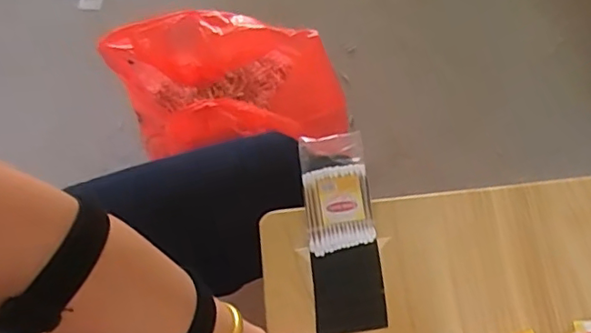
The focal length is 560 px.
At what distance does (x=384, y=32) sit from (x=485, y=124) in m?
0.355

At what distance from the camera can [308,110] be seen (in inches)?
37.85

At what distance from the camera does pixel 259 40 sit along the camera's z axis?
878 mm

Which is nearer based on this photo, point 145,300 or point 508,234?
point 145,300

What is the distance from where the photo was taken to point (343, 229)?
506 millimetres

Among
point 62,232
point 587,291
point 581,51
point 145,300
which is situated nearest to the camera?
point 62,232

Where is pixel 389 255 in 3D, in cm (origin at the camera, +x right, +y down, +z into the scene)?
(8.7, 8.2, 50.6)

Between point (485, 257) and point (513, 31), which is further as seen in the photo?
point (513, 31)

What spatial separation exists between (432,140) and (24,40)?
3.031 feet

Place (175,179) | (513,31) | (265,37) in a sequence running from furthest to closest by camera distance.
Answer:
(513,31) → (265,37) → (175,179)

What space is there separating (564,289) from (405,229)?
0.151m

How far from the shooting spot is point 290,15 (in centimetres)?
119.0

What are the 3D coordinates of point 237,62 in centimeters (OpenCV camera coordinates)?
(-9.0, -16.5, 90.3)

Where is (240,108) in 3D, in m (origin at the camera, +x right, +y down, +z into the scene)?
(-0.068, -0.072, 0.714)

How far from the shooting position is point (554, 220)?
19.81 inches

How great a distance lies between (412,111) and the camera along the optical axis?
4.456 ft

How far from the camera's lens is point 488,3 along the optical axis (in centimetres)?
130.5

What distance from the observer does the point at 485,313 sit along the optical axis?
0.481 m

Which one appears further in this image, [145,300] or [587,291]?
[587,291]

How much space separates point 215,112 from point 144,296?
1.326ft

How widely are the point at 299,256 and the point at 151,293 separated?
204 mm

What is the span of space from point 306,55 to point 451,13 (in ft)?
1.813

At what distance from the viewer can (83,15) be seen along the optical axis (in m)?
1.278
